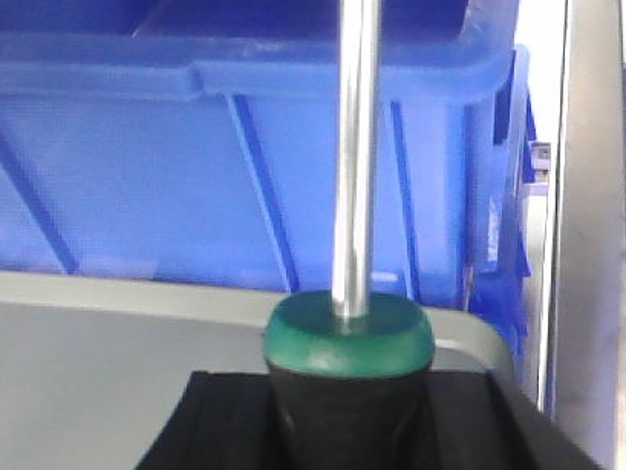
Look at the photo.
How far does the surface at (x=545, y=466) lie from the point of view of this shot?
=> roughly 8.7 cm
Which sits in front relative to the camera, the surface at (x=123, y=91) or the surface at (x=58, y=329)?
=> the surface at (x=123, y=91)
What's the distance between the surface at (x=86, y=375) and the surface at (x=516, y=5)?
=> roughly 28.3 cm
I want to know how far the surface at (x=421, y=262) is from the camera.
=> roughly 38.5 cm
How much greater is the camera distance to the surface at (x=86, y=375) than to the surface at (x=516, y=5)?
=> roughly 8.8 cm
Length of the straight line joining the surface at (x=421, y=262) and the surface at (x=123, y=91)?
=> roughly 16.6 cm
